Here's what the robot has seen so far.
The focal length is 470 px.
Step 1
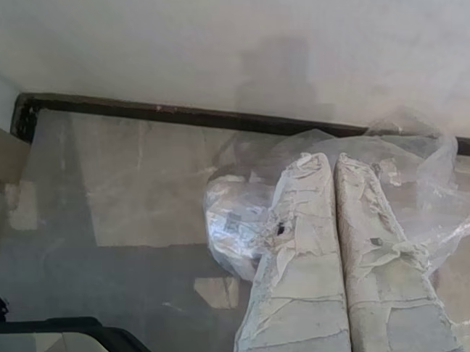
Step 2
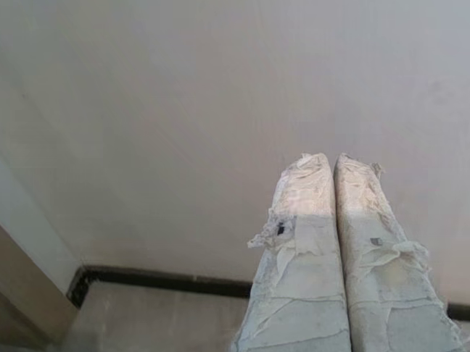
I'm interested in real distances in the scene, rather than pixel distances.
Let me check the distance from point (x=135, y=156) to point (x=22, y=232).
27.0 cm or so.
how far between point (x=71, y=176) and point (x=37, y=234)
Looks like 16.7 cm.
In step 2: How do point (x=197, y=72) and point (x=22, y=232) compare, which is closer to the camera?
Point (x=197, y=72), it seems.
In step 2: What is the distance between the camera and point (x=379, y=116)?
Around 49.3 cm.
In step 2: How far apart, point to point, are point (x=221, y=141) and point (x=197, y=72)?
It's about 10.1 cm.
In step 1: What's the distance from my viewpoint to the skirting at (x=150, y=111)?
The depth is 76.9 cm.
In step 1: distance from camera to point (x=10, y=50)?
Approximately 64.3 cm.
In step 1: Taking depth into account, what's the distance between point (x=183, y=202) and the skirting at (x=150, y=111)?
Straight line: 15.8 cm.
